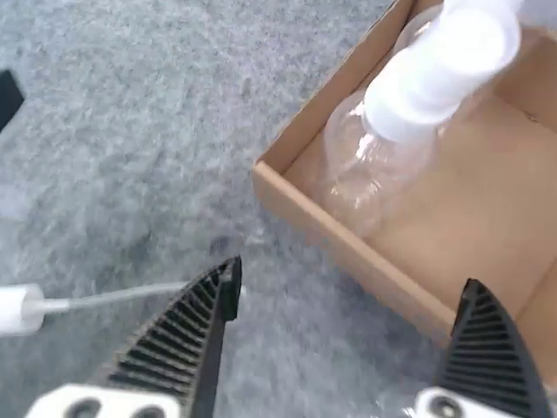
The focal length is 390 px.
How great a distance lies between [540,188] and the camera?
0.28m

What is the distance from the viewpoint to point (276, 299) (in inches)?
10.08

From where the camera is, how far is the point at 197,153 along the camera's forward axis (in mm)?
290

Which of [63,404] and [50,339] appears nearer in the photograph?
[63,404]

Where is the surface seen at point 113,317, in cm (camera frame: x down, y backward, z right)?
(6.7, -24.4, -9.9)

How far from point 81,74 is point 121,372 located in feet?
0.96

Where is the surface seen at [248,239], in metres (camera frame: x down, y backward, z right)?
(0.022, -0.269, -0.018)

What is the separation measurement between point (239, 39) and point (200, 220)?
0.15 metres

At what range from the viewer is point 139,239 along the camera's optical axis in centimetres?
26.6

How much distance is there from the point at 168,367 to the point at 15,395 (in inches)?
8.41

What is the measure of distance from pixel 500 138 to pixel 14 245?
351 millimetres

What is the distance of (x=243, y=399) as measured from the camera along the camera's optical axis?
239 millimetres

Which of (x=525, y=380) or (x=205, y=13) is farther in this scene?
(x=205, y=13)

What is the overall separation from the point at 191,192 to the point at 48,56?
0.556ft

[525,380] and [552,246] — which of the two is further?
[552,246]

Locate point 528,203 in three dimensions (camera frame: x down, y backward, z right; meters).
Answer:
(-0.003, -0.278, 0.178)

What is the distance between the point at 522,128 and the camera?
294 mm

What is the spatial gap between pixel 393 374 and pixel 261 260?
0.353 feet

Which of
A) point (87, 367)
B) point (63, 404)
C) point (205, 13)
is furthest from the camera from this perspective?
point (205, 13)

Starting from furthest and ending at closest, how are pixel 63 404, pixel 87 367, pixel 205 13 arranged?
1. pixel 205 13
2. pixel 87 367
3. pixel 63 404

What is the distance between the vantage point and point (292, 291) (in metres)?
0.26

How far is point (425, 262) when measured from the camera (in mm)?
268

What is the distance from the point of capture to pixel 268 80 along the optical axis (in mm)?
310
